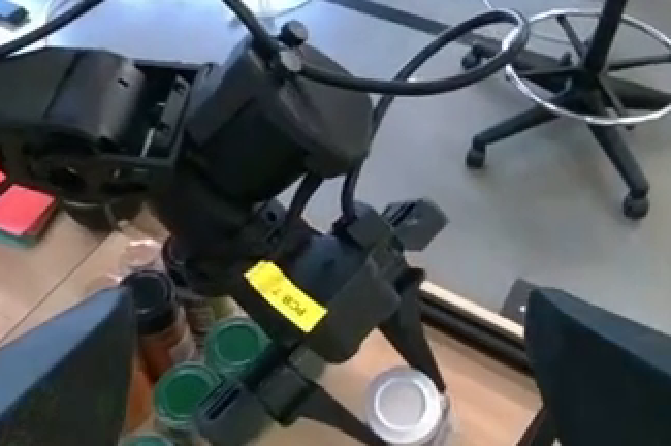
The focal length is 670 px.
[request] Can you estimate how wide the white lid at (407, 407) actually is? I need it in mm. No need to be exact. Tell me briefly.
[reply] Something like 45 millimeters.
